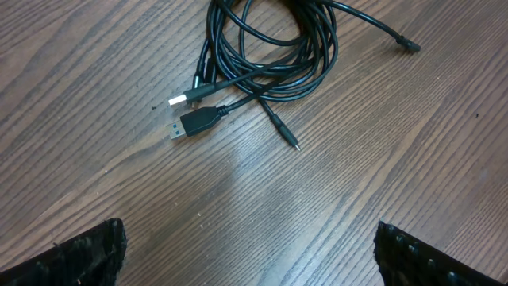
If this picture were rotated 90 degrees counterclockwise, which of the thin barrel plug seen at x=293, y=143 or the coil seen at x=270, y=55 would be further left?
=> the coil
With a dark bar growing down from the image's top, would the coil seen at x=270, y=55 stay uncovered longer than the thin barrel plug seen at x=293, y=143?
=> no
